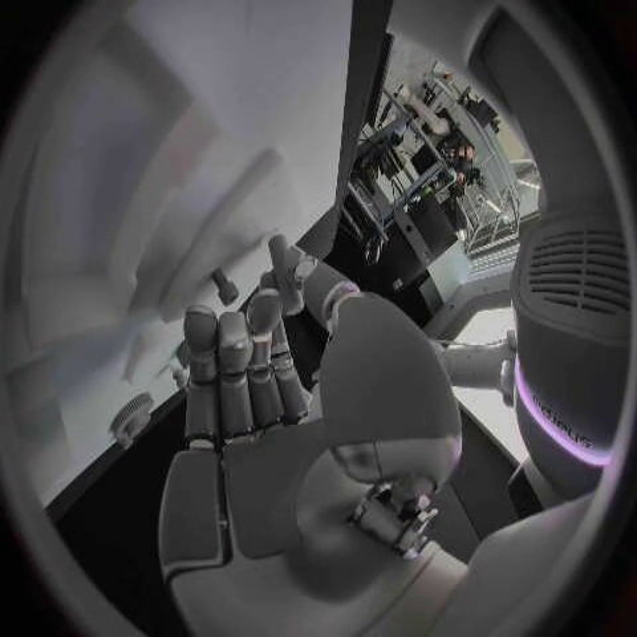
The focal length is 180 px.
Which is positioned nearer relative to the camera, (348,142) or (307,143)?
(307,143)

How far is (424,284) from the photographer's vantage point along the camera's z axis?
289.4 centimetres

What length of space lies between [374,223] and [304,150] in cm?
87.5

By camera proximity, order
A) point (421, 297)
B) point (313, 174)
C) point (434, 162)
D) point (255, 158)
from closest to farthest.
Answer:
1. point (255, 158)
2. point (313, 174)
3. point (434, 162)
4. point (421, 297)

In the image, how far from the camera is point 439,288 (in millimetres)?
2725

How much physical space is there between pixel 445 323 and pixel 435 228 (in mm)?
2049

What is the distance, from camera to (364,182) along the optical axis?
3.008ft

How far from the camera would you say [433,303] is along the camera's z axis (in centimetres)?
288.9

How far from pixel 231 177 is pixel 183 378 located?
176 mm

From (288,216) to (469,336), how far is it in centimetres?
287.2

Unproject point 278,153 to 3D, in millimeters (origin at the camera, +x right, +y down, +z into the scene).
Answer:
(-19, -71, 80)

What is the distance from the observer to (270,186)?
0.298 ft

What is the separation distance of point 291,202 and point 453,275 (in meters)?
3.46

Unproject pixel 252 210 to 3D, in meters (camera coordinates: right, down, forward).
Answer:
(-0.036, -0.052, 0.096)

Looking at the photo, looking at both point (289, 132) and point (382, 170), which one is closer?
point (289, 132)

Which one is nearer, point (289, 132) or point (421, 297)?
point (289, 132)

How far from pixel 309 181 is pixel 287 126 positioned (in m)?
0.06

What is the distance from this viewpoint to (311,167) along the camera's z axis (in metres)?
0.11

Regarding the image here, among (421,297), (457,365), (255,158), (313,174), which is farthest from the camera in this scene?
(421,297)

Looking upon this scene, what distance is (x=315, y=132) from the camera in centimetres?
8.4

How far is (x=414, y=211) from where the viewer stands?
3.003 feet

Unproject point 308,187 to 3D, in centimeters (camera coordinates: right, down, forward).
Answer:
(-0.4, -8.7, 13.5)

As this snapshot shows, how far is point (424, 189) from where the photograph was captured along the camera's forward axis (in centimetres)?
92.9
